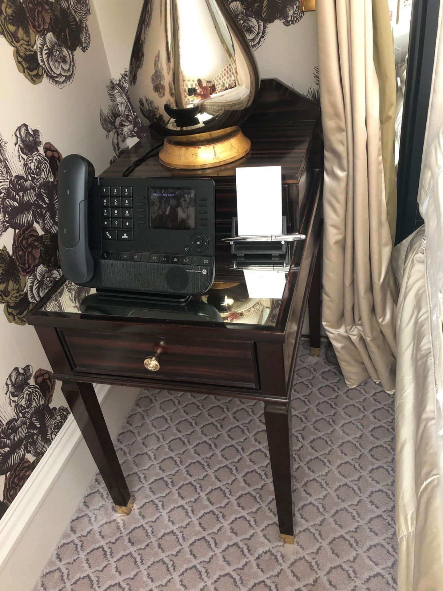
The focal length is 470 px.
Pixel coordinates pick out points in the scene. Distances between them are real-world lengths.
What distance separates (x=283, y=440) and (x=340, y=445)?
0.47 meters

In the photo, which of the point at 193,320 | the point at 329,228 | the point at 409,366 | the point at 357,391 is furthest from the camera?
the point at 357,391

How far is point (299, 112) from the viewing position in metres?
1.19

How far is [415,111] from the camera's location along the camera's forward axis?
1.13m

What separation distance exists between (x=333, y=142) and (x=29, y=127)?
680 millimetres

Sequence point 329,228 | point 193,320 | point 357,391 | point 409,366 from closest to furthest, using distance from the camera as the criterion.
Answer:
point 193,320 → point 409,366 → point 329,228 → point 357,391

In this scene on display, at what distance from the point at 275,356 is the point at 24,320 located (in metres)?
0.60

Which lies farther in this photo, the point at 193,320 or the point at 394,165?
the point at 394,165

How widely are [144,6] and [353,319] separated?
3.06ft

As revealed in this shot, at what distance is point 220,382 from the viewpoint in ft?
2.84

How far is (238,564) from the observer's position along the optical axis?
3.55ft

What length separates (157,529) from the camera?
46.3 inches

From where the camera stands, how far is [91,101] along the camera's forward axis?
4.13ft

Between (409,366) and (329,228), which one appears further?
(329,228)

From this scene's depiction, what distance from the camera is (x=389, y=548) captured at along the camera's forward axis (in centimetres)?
106

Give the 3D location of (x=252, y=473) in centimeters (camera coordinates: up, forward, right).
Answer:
(-48, 127, 8)

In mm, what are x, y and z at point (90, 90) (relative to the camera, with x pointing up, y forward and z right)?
(539, 1248, -343)

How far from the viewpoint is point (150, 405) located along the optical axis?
1.53 metres

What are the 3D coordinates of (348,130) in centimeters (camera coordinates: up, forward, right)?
(37, 107, 29)

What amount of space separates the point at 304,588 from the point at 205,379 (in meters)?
0.54

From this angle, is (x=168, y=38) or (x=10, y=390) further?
(x=10, y=390)

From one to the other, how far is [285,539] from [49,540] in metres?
0.57

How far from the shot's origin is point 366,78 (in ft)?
3.31
